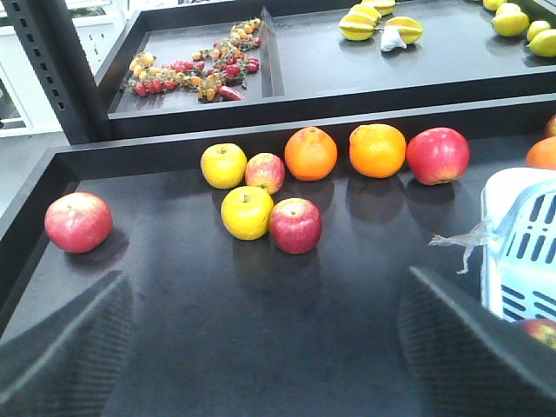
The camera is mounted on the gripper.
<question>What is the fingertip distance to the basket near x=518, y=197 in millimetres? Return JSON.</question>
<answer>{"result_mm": 336}</answer>
